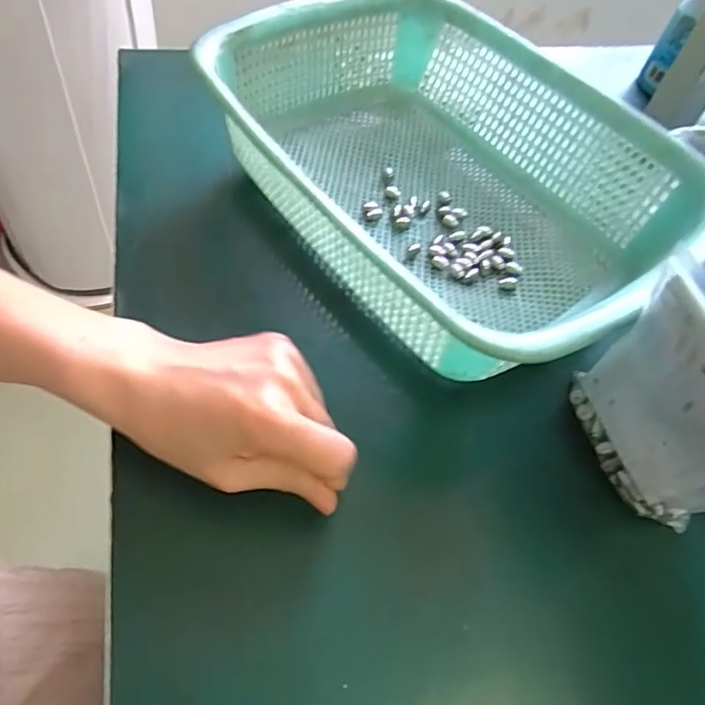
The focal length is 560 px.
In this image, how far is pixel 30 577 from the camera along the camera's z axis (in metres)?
0.394

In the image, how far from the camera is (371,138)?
16.72 inches

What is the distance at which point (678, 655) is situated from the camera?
271 mm

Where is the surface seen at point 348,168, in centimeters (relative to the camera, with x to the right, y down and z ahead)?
(-0.4, -13.5, 40.4)

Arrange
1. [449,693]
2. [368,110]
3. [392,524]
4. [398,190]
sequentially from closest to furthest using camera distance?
1. [449,693]
2. [392,524]
3. [398,190]
4. [368,110]

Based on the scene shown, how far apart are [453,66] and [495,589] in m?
0.372

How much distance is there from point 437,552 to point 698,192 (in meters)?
0.255

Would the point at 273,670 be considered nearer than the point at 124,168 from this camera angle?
Yes

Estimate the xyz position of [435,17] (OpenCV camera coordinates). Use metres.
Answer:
(0.062, -0.254, 0.418)

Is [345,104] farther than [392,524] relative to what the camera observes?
Yes

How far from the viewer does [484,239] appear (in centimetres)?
38.1

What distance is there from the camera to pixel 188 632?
33.7 cm

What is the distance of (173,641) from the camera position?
333mm

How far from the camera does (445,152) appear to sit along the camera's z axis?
437 mm

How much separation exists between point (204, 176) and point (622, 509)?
33.1 centimetres

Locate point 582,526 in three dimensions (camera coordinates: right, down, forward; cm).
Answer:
(12.3, 9.3, 31.4)

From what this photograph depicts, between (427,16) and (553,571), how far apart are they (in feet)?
1.277

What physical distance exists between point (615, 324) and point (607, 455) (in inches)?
3.13

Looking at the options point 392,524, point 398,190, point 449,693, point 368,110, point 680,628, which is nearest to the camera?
point 680,628

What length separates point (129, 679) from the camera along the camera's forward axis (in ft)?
1.050

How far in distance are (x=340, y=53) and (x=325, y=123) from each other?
0.172ft

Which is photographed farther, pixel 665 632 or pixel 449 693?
pixel 449 693

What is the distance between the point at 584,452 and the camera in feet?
1.050
